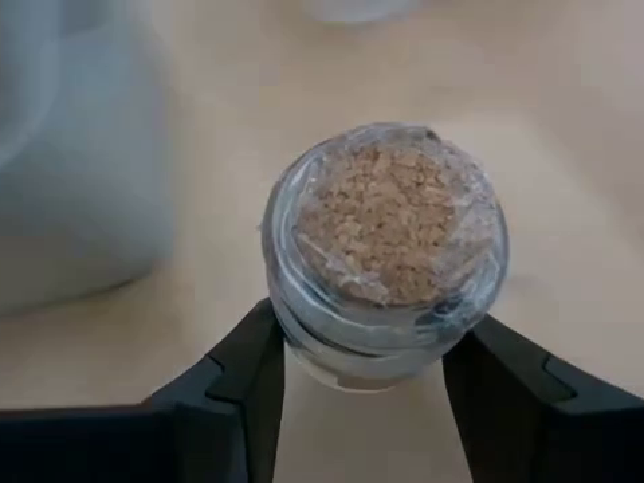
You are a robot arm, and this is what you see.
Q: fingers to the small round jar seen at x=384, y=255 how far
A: The small round jar seen at x=384, y=255 is 47 mm away.
